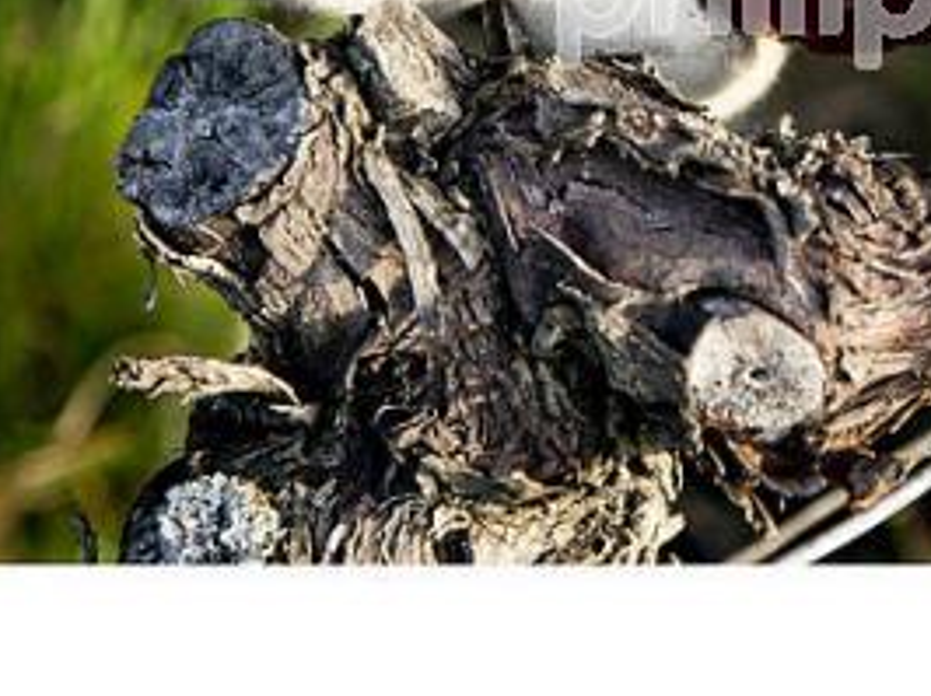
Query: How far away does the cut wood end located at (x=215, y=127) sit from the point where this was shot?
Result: 59.1 cm
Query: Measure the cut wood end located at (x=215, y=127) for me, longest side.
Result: 3.9 cm
